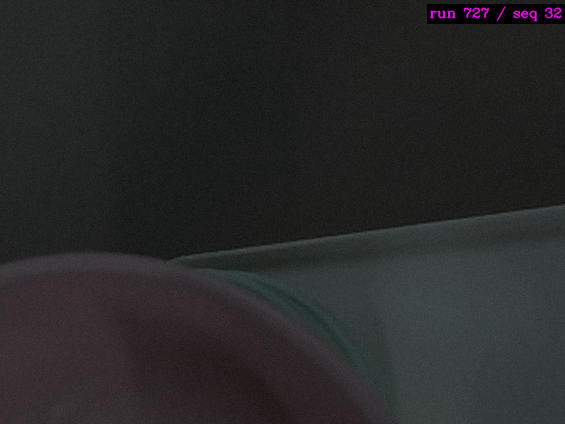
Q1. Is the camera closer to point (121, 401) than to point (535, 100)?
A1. Yes.

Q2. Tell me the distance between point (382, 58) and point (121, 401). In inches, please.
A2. Straight line: 7.6 in.

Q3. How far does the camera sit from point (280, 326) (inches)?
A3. Estimated at 9.1 in.

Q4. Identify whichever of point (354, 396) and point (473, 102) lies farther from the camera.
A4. Point (473, 102), by depth.

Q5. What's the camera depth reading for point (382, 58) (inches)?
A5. I'd estimate 14.2 in.

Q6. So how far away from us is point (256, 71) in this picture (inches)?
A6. 15.5 in.

